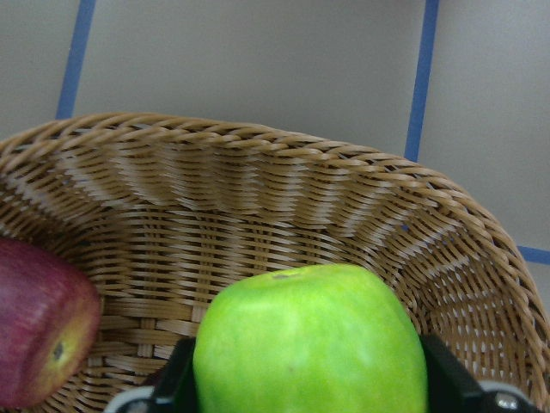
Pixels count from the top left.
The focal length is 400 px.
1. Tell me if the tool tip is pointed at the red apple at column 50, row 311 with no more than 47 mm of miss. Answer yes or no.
no
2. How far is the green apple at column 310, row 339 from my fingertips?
41 mm
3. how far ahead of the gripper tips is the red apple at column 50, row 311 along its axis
21 mm
